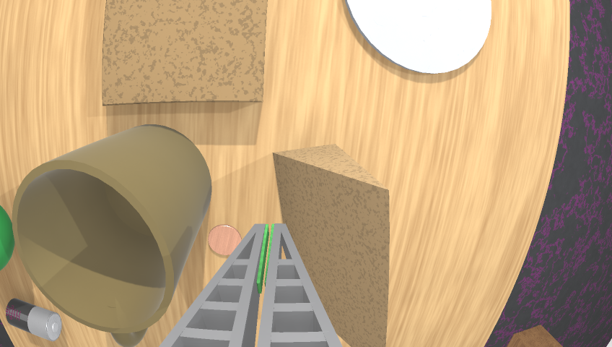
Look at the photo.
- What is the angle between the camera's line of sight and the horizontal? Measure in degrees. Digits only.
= 72
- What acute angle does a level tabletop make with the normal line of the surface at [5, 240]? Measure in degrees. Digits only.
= 4
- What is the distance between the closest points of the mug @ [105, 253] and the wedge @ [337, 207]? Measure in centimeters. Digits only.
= 4
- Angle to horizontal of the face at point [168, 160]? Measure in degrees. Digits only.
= 90
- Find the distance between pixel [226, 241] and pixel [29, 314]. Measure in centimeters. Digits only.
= 19
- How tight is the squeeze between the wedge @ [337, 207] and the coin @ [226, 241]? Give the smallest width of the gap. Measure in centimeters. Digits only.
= 3
